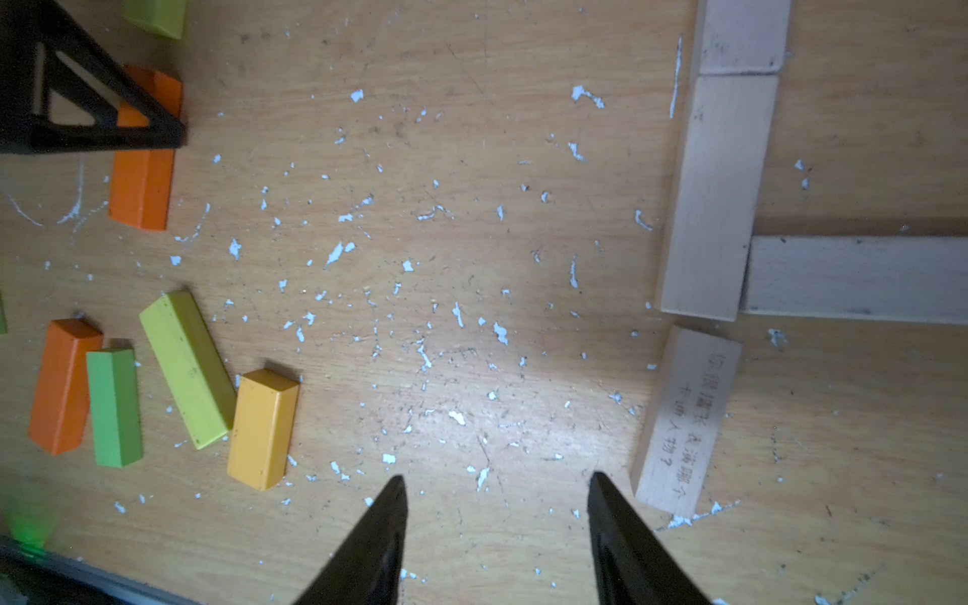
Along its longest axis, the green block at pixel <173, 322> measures 3.5 in.
